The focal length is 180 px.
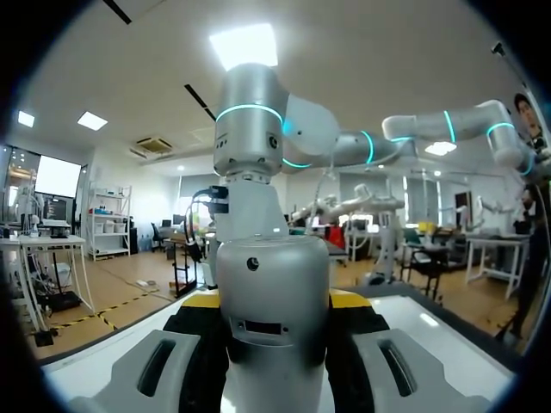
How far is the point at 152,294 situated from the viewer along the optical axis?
5.641ft

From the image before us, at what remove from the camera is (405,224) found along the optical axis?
4.10 meters

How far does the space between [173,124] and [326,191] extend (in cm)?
373.2

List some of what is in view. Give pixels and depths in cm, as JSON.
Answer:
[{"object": "probe", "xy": [273, 318], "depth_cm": 6.3}]

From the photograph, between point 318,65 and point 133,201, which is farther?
point 133,201

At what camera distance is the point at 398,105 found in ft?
6.20

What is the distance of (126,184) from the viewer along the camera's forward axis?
11.384 feet

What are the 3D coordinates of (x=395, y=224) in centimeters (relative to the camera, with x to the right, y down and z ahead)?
(131.0, 13.9, 176.3)

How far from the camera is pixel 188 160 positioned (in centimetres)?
399.6

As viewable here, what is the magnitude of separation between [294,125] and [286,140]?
1.13 inches

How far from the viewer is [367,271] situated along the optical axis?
313.5cm

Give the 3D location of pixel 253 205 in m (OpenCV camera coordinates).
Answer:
(-0.029, -0.008, 0.201)

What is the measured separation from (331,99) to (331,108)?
0.23 m

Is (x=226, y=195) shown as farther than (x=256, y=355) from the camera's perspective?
Yes

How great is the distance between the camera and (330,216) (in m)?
1.47

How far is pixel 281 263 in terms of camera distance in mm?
65

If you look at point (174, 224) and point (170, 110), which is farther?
point (174, 224)

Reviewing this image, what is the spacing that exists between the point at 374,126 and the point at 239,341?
3.42m
